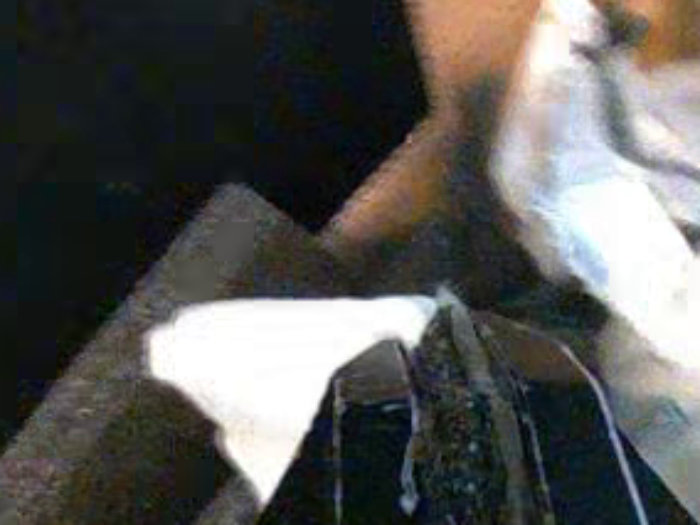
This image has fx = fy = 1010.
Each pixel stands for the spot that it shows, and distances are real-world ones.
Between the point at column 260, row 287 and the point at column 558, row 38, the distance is 116 mm.
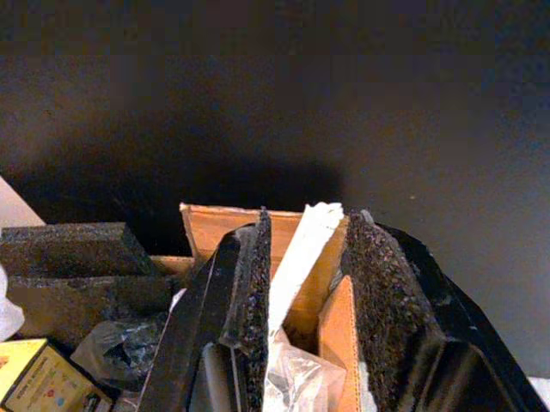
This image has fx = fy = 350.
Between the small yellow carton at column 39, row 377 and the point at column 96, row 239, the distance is 182 mm.
